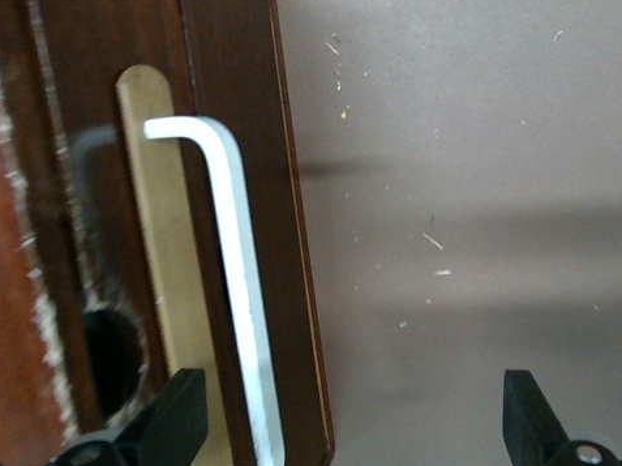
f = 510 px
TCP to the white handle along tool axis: 30 millimeters
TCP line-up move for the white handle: left 54 millimeters and up 81 millimeters
